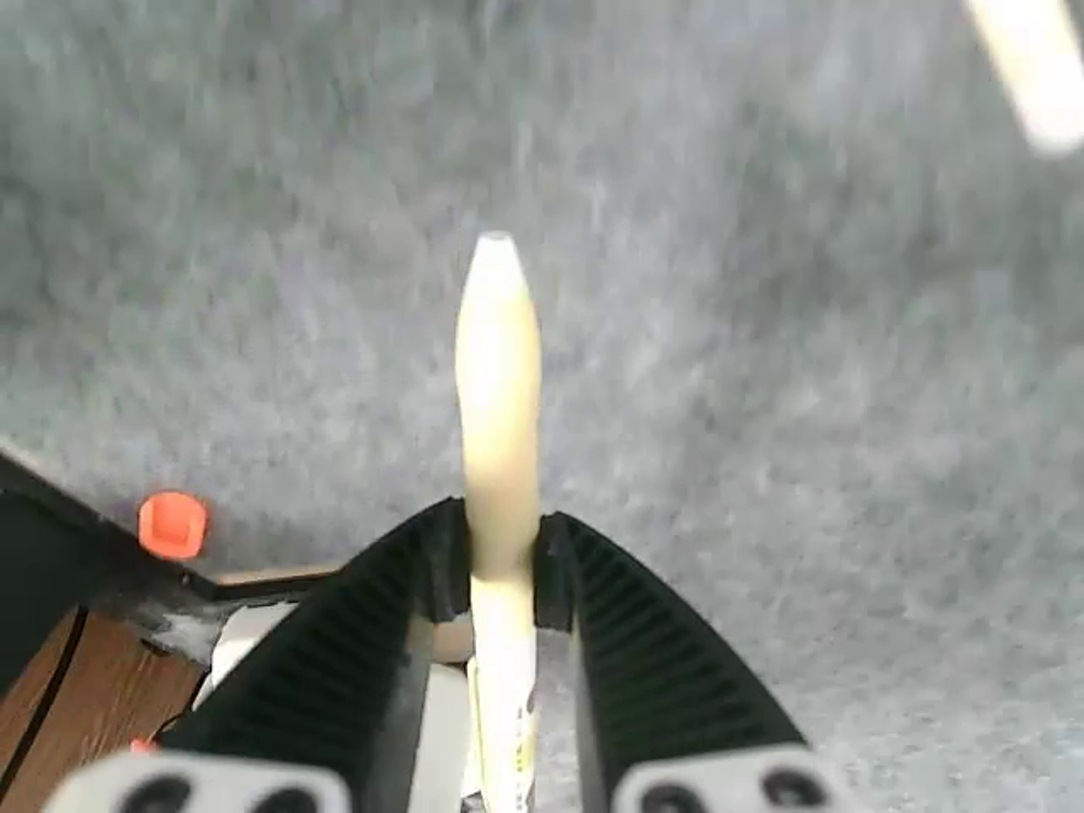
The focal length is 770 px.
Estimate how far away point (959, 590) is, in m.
0.230
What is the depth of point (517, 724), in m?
0.146
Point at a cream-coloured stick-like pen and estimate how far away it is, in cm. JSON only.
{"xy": [498, 356], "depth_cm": 11.3}
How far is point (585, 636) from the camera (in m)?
0.104
